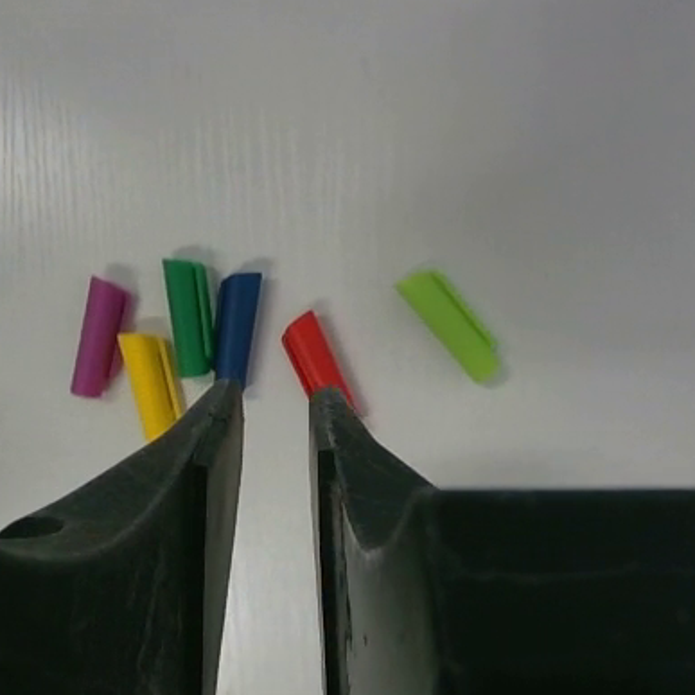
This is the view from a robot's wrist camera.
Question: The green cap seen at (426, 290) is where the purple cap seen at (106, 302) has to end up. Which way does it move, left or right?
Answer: Right

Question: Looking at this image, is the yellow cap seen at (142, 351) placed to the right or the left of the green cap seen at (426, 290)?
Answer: Left

